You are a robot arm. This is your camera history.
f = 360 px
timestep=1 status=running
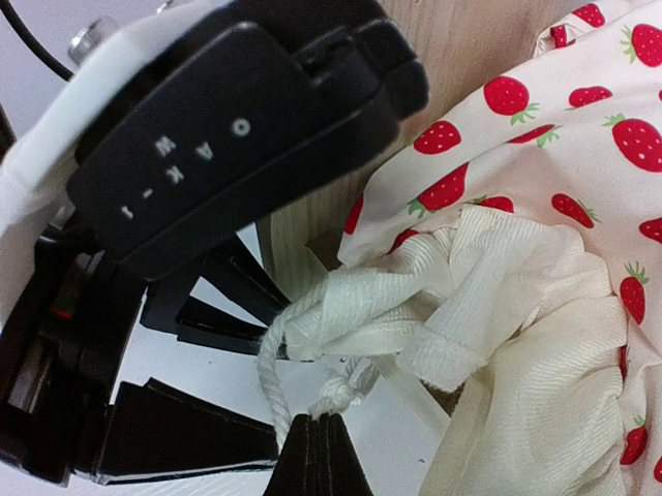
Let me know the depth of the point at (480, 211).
Roughly 108mm
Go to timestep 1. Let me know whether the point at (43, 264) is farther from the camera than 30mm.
Yes
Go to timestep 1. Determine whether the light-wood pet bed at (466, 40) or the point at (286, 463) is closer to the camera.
The point at (286, 463)
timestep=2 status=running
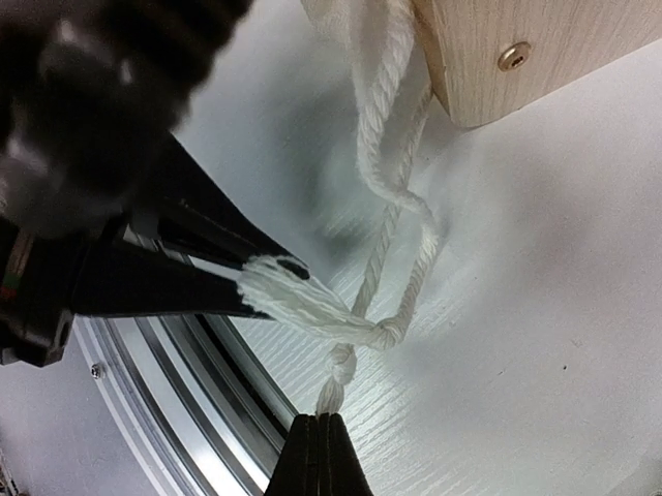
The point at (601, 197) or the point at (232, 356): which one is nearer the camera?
The point at (601, 197)
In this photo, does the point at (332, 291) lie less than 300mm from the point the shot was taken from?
Yes
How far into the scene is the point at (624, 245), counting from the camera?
Roughly 103mm
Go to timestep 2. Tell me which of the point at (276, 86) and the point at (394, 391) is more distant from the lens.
The point at (276, 86)
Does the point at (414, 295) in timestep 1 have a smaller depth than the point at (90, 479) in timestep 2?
Yes
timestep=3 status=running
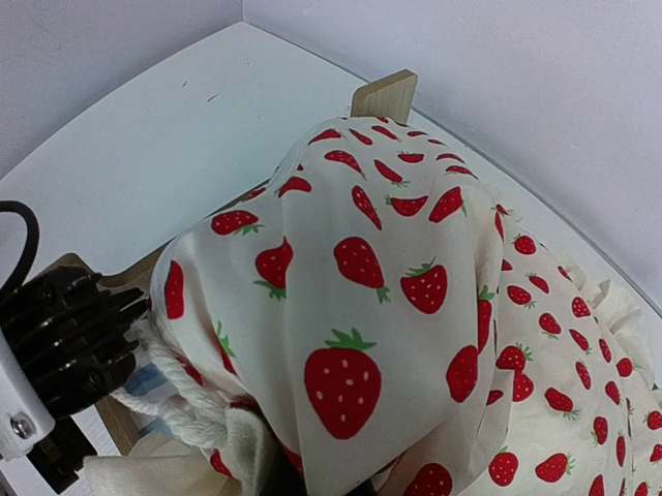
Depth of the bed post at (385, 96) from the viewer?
Roughly 291mm
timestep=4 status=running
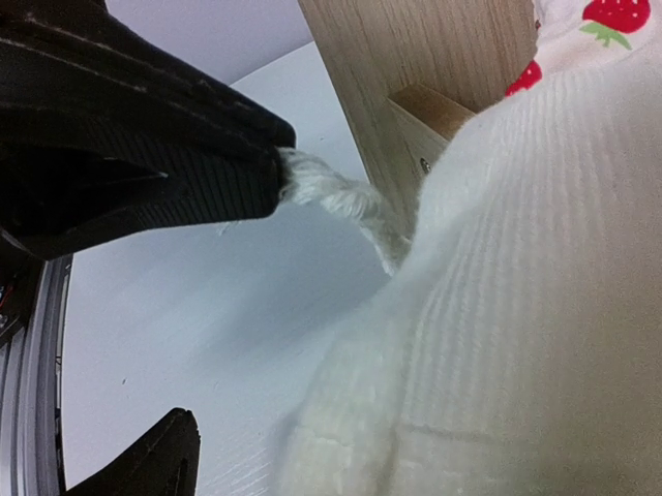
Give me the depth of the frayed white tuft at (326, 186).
Roughly 62mm
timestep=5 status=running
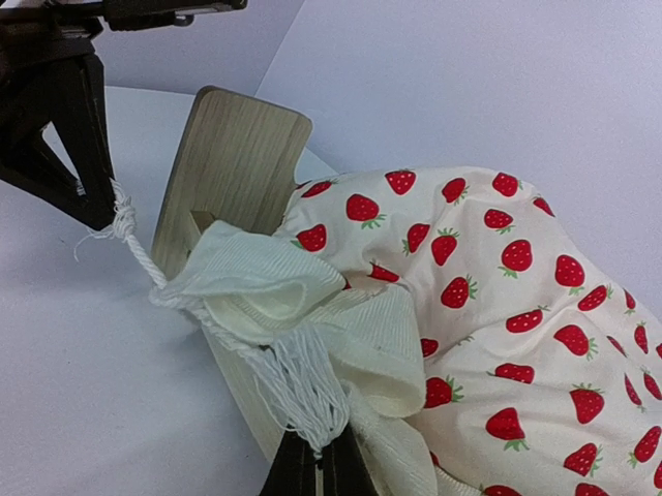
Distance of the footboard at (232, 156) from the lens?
Roughly 199mm
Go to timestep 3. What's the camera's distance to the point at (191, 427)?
Roughly 84mm
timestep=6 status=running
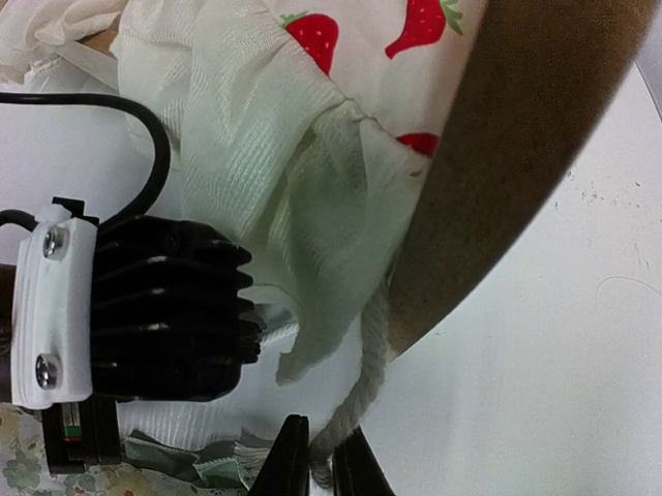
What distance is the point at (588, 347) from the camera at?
Roughly 175mm
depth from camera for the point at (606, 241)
Roughly 197mm
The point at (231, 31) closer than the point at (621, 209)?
Yes
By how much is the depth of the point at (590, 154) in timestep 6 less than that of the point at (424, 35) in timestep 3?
197mm
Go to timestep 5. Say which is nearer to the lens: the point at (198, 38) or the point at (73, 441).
The point at (73, 441)
